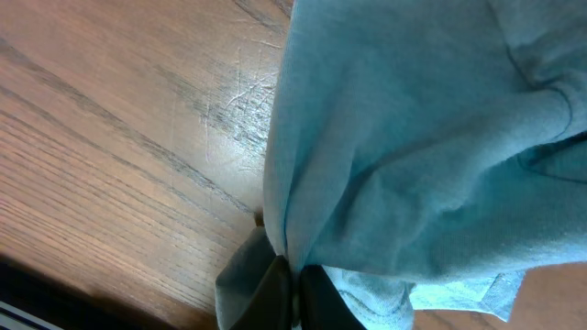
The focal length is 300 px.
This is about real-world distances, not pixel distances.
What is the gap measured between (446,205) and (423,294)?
5.1 cm

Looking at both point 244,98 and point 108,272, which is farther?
point 108,272

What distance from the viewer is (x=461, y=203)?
113mm

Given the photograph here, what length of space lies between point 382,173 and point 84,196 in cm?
15.0

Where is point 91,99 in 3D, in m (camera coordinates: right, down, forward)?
(-0.090, -0.029, 0.129)

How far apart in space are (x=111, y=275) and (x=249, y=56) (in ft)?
0.520

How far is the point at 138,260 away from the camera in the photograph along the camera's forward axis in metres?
0.170

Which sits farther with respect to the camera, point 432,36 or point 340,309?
point 432,36

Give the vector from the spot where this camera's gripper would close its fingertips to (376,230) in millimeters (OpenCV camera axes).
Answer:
(32, -9, 18)

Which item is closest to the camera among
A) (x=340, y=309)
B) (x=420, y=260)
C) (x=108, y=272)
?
(x=340, y=309)

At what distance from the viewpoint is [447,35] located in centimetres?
9.7

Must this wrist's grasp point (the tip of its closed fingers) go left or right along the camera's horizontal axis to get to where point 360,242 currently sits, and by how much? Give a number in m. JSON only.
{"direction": "right", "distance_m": 0.026}

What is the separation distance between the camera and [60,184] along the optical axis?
153mm

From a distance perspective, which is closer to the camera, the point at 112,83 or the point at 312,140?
the point at 312,140

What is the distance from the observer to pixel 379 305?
0.132m

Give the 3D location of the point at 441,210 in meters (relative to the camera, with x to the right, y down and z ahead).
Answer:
(0.056, 0.017, 0.114)

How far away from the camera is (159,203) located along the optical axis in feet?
0.491

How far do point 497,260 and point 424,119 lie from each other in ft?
0.201

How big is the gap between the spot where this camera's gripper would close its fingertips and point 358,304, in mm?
52

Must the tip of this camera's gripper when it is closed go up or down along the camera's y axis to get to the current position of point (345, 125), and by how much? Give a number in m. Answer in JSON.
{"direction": "up", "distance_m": 0.048}

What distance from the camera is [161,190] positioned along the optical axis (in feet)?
0.479

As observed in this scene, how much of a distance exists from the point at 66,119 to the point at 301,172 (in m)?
0.115

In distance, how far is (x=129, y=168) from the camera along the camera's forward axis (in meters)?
0.143

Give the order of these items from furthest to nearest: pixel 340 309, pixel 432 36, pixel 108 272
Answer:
pixel 108 272 > pixel 432 36 > pixel 340 309

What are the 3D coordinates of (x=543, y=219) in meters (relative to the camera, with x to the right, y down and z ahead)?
(0.088, 0.019, 0.104)

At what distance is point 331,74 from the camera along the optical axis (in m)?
0.102

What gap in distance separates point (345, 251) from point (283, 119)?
54mm
